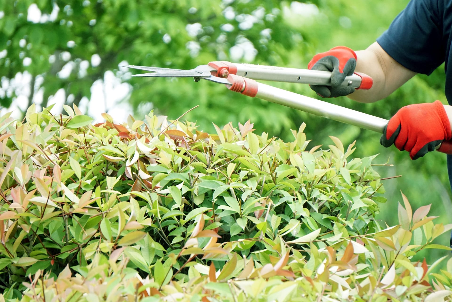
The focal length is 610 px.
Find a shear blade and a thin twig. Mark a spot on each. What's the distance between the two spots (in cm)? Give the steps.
Shear blade: at (174, 73), depth ≈ 108.4 cm
Thin twig: at (176, 120), depth ≈ 102.4 cm
Gap across the image ≈ 8.6 cm
Depth gap = 108.4 - 102.4 = 6.0 cm
Distance = √(gap across the image² + depth gap²) = √(8.6² + 6.0²) = 10.5 cm
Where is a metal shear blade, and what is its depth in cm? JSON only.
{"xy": [181, 73], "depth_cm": 109.3}
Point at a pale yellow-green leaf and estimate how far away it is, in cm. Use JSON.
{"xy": [306, 237], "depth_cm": 85.9}
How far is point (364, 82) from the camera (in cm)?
137.1
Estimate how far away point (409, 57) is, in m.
1.41
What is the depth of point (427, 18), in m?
1.35
